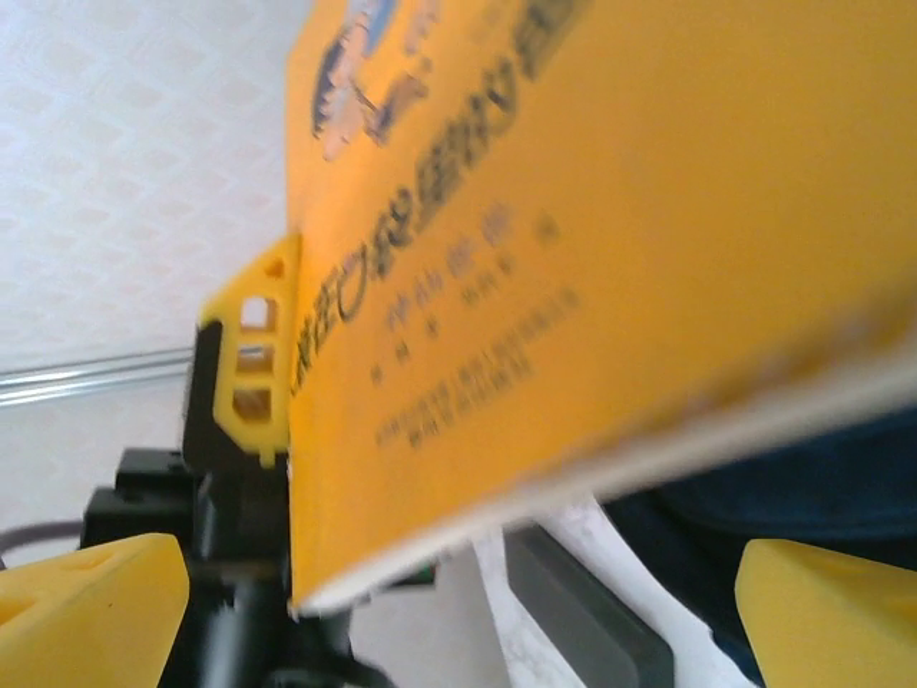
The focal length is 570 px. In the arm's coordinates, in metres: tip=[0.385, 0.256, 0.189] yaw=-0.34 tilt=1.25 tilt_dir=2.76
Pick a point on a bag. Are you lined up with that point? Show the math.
Bag: at (817, 489)
Spot straight below the gripper: (461, 563)
Gap right in the image ≈ -0.034 m, ignoring height (the point only appears right of the landing spot because of the viewpoint)
Gap up in the image ≈ -0.042 m, ignoring height (the point only appears above the landing spot because of the viewpoint)
Image right, in the arm's axes = (cos(yaw), sin(yaw)) = (cos(-0.34), sin(-0.34)) = (0.943, -0.333)
Image up, in the arm's axes = (-sin(yaw), cos(yaw)) = (0.333, 0.943)
Move = gap right × image right + gap up × image up = -0.034 × (0.943, -0.333) + (-0.042) × (0.333, 0.943) = (-0.046, -0.028) m
Goal = tip + move = (0.385, 0.256) + (-0.046, -0.028) = (0.339, 0.228) m
Distance to move = √((-0.046)² + (-0.028)²) = 0.054 m
Lined up (within 0.02 m)? 0.054 ≥ 0.02, so no
